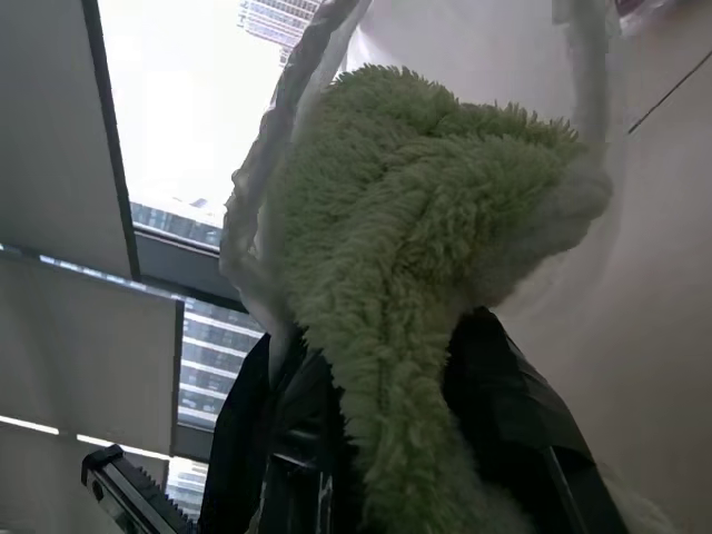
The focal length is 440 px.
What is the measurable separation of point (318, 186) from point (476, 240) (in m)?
0.03

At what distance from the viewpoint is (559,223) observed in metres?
0.07

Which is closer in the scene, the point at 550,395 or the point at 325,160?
the point at 550,395

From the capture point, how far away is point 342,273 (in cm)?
6.5

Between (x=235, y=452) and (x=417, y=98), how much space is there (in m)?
0.07

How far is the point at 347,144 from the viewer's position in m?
0.08

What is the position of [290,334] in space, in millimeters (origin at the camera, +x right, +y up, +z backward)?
(-10, -13, -81)

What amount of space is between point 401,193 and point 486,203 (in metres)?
0.01

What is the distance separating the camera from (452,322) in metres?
0.06

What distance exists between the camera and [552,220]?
2.61 inches

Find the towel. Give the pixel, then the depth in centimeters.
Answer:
(424, 221), 6.4 centimeters

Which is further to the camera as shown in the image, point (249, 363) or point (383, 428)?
point (249, 363)

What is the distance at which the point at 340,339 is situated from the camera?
2.35 inches

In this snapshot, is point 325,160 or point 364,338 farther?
point 325,160

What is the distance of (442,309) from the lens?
0.06 metres

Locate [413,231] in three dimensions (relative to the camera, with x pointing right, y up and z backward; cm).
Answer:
(1.0, 0.5, -6.4)

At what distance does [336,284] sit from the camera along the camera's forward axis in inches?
2.53

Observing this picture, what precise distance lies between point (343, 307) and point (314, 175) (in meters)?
0.03
